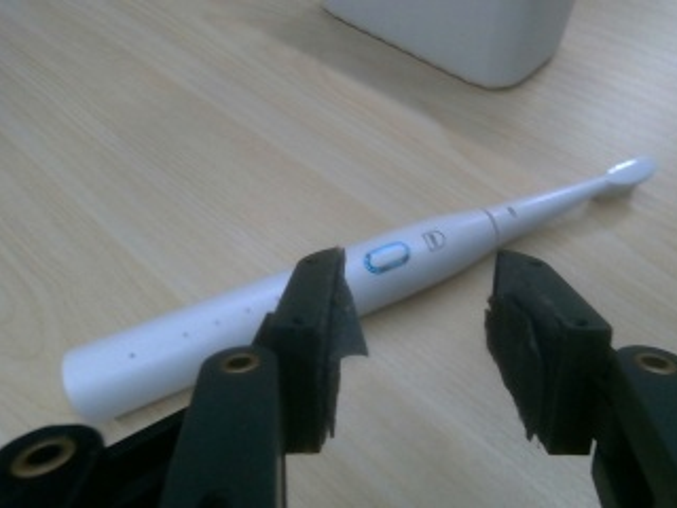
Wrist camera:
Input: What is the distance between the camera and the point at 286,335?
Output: 72 mm.
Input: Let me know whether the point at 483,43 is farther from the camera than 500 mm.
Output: No.
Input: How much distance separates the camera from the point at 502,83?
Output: 229 mm.
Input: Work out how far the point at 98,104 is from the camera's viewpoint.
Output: 253 mm.
